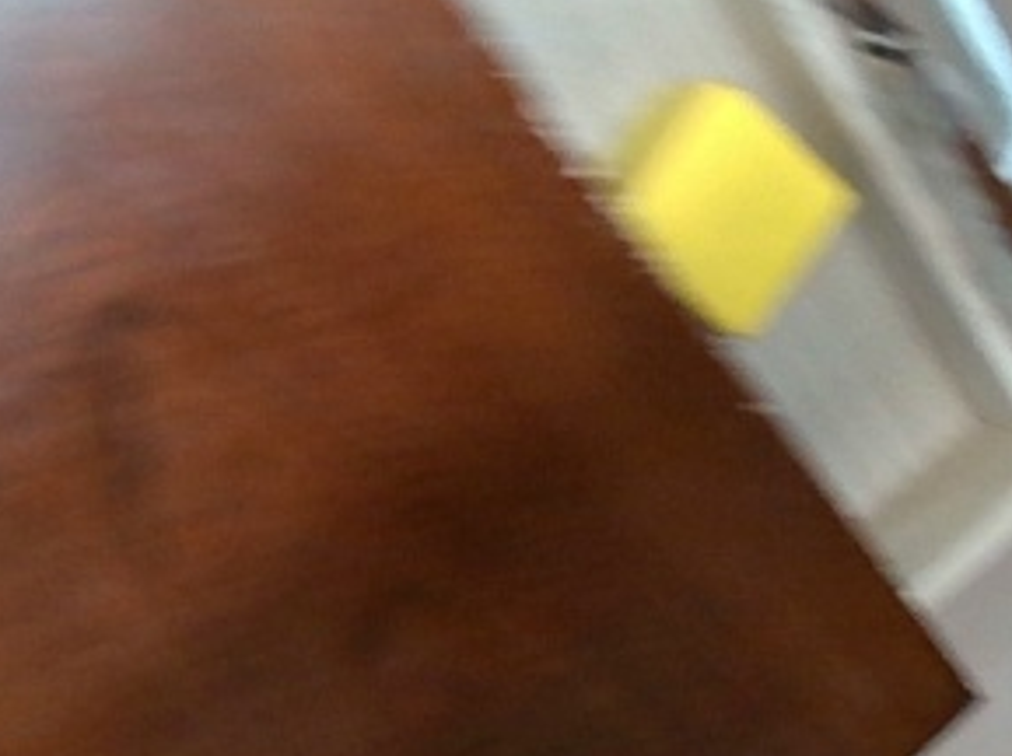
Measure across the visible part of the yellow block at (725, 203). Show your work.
Actual span ≈ 6.2 cm
Edge pixels: (641, 119), (800, 278)
Apparent span = sqrt((800 - 641)^2 + (278 - 119)^2) = 225 px
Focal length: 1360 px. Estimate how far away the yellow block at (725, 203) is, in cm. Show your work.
Distance from the camera = focal length * actual span / apparent span = 1360 * 6.2 / 225 = 37.5 cm
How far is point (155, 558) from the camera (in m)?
0.303
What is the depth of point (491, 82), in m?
0.292
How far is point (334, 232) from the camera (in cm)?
29.2
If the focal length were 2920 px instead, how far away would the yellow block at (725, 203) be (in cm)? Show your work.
Distance from the camera = focal length * actual span / apparent span = 2920 * 6.2 / 225 = 80.5 cm
